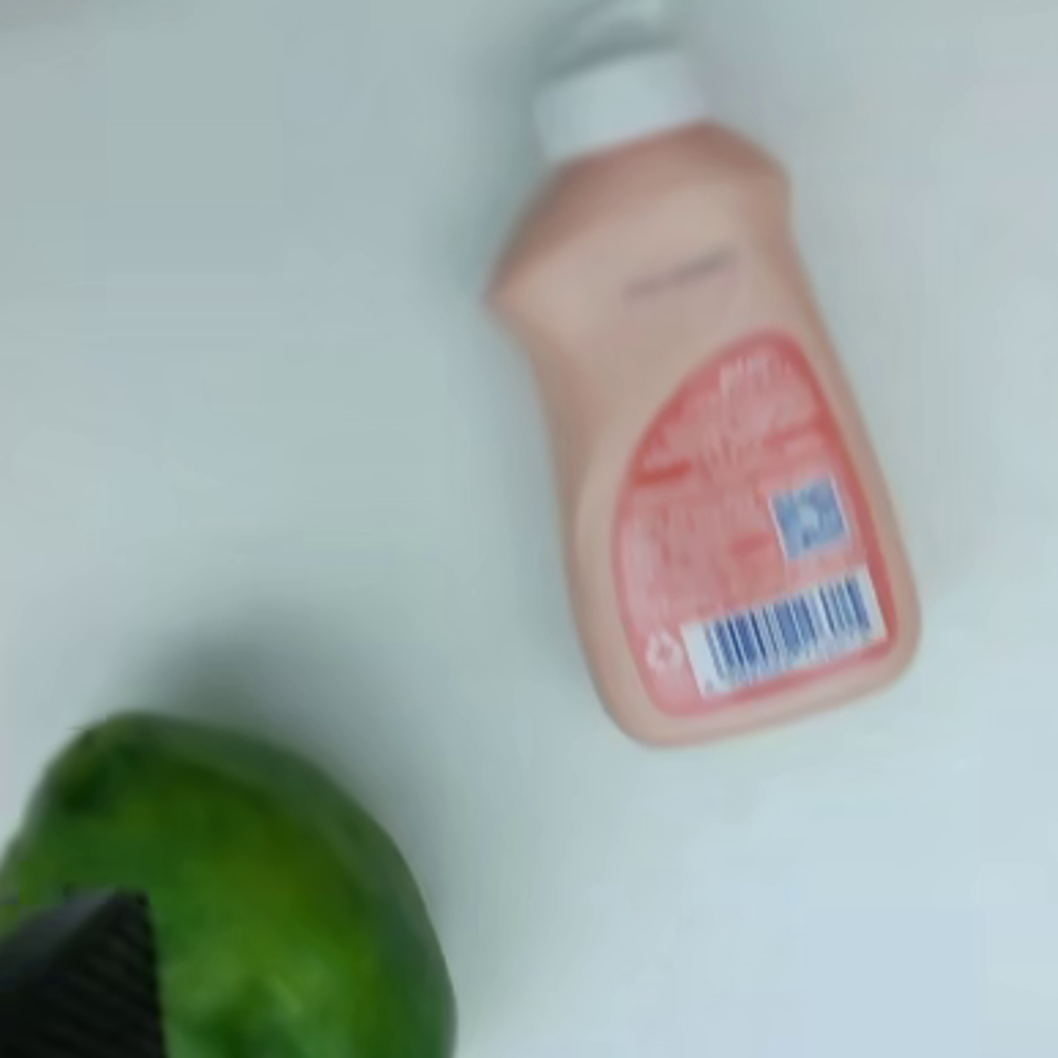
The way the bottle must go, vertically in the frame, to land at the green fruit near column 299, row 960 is down.
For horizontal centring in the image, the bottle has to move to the left.
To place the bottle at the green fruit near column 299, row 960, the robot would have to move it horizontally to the left in the image.
